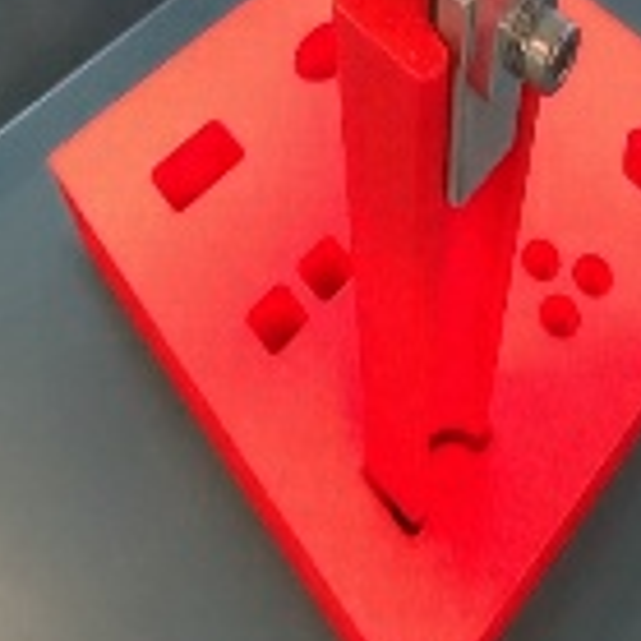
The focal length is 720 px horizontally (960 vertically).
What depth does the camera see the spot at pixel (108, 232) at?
About 11.5 inches.
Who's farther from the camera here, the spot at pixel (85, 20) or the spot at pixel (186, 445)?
The spot at pixel (85, 20).
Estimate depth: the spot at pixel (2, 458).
About 12.3 inches.
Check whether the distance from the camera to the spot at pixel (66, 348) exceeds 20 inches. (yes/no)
No.
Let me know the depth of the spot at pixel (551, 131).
About 11.6 inches.
